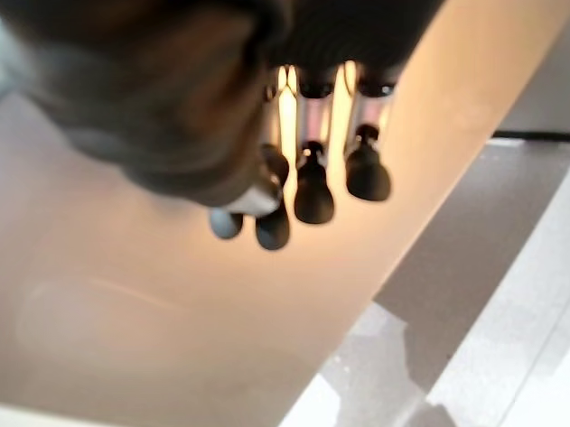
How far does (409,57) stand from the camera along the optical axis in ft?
0.271

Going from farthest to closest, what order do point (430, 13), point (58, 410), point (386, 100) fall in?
point (58, 410)
point (386, 100)
point (430, 13)

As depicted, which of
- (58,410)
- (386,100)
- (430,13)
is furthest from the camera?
(58,410)

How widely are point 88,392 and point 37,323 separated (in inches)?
2.15

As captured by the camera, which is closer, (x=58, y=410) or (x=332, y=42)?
(x=332, y=42)

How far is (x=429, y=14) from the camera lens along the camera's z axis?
69 mm

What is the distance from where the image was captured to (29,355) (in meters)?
0.143

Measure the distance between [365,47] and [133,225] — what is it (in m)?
0.100

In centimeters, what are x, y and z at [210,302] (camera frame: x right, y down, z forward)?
(-3.5, 4.2, 13.1)

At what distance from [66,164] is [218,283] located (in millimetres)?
96

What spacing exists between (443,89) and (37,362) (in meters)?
0.313

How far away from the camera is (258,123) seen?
0.072 m

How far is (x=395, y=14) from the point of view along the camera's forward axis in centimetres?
6.6

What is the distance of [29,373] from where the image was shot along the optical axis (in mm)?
144

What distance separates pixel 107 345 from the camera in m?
0.115

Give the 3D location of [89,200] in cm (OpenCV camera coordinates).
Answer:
(-10.2, -0.7, 14.5)

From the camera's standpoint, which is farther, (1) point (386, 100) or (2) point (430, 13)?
(1) point (386, 100)

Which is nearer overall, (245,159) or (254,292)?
(245,159)

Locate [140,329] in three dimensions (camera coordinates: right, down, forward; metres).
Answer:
(-0.064, 0.052, 0.121)

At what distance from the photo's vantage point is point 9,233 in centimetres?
13.3

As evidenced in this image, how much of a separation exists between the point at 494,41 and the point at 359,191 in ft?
0.706

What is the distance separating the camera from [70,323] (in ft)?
0.355

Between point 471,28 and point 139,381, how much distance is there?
313mm
